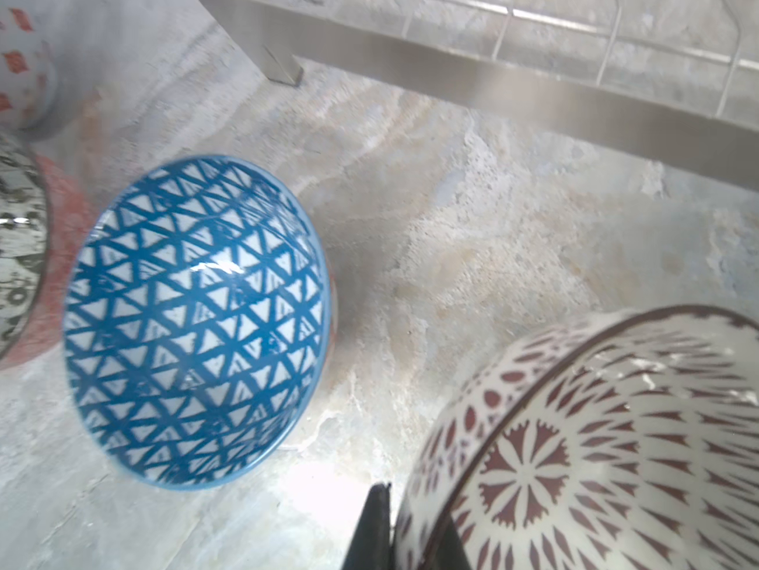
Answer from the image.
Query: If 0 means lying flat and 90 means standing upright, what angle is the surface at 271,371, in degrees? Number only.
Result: 19
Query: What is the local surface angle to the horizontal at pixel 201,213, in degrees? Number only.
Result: 70
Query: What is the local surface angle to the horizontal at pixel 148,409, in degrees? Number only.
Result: 73
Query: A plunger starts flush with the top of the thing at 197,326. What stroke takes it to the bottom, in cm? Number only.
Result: 5
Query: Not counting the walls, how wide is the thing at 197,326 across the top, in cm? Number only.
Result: 11
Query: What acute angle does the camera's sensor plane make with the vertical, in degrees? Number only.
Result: 71
